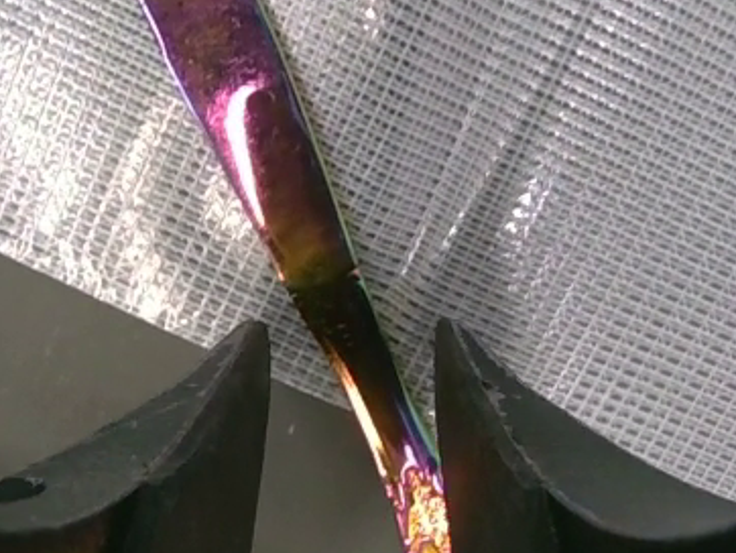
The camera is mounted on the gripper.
distance from camera to point (139, 547)?
Answer:
6.4 centimetres
Estimate the distance between the camera and point (415, 283).
Answer:
15.0 centimetres
Is point (196, 293) set back farther from the camera than point (633, 519)? Reply YES or NO.
Answer:
YES
What is the distance between the camera and point (688, 143)?
Answer:
14.2 centimetres
Depth of point (5, 23) from the viewer?
Answer:
13.7 centimetres
What is the depth value of point (617, 519)?
Answer:
6.5 centimetres
